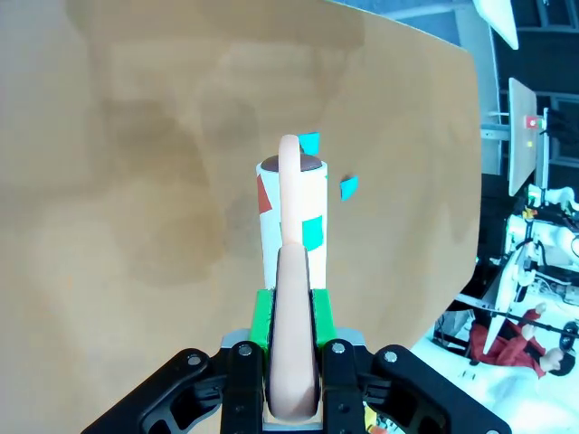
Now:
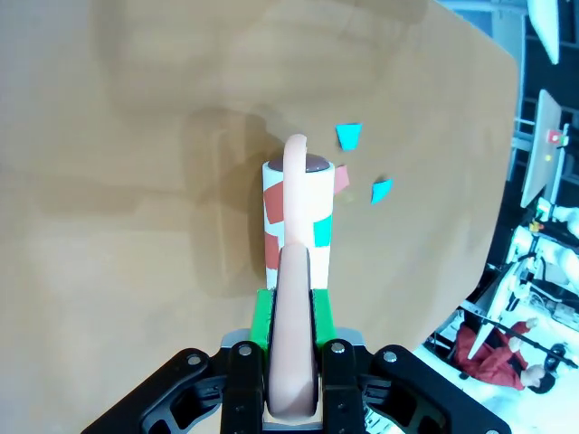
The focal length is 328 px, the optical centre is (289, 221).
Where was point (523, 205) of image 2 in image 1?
[511, 194]
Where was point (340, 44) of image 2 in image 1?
[290, 68]
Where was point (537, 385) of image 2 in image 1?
[558, 368]
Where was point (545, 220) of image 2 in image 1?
[538, 205]
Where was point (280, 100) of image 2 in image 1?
[245, 121]
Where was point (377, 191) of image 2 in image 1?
[345, 188]
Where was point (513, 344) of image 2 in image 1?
[526, 331]
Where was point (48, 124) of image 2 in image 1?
[65, 154]
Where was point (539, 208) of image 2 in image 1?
[530, 195]
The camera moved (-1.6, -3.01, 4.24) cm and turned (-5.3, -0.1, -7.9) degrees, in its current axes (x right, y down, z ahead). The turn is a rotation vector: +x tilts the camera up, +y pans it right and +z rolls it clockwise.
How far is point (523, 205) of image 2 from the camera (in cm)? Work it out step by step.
Match in image 1: (511, 194)
Lens distortion: too large to triangulate
Depth ≈ 134.3 cm
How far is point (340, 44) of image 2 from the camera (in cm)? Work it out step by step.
Match in image 1: (290, 68)
Lens distortion: too large to triangulate
Depth ≈ 22.3 cm
